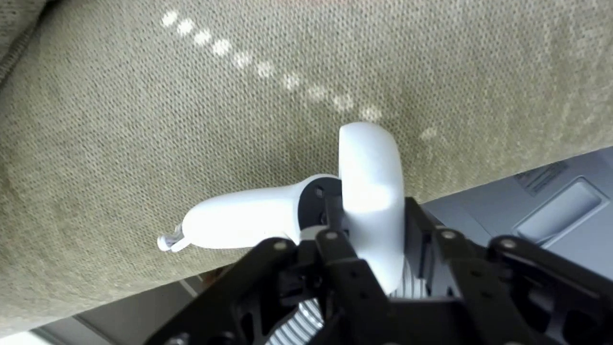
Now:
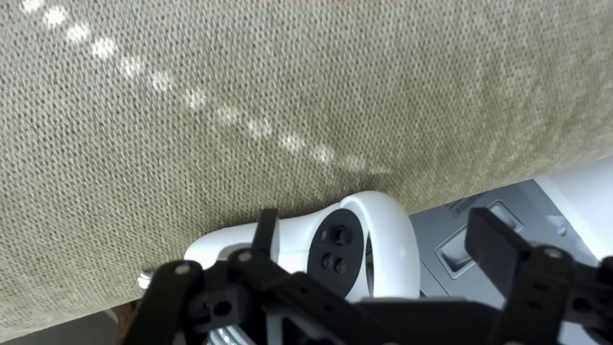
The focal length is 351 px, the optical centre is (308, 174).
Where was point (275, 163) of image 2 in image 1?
hidden
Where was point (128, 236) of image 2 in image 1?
hidden
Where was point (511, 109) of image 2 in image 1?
[583, 70]
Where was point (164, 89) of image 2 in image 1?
[266, 75]
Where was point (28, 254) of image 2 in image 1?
[165, 213]
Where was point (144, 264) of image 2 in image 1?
hidden
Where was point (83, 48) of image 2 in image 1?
[206, 49]
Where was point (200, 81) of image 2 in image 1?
[294, 66]
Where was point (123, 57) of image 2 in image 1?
[236, 53]
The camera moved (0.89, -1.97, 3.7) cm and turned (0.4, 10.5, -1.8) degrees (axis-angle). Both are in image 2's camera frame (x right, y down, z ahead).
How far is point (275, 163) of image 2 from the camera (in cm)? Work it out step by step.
Match in image 1: hidden, so can't triangulate
Depth by eye ≈ 20.7 cm
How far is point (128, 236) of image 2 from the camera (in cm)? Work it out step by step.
Match in image 1: hidden, so can't triangulate
Depth by eye ≈ 22.0 cm
